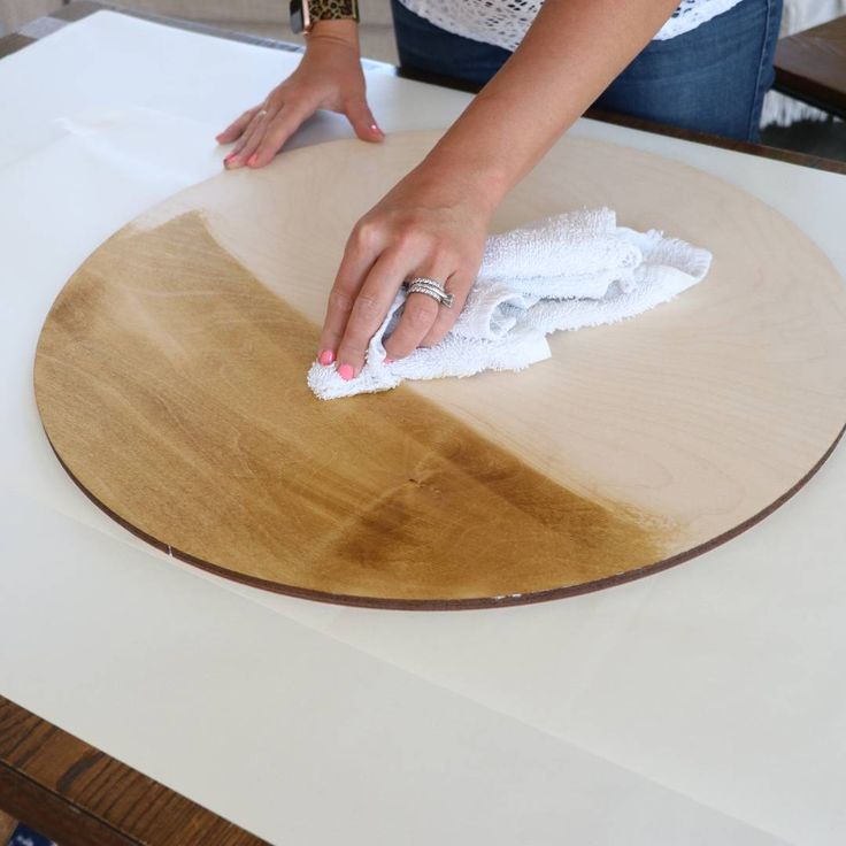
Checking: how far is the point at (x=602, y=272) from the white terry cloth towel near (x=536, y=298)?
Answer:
about 0.06m
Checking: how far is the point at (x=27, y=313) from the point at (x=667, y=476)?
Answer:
about 0.59m
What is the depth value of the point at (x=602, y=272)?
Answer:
about 1.43m
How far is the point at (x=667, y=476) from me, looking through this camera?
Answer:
about 1.28m
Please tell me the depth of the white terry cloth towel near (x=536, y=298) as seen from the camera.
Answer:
about 1.43m
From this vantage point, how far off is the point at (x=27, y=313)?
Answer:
about 1.52m
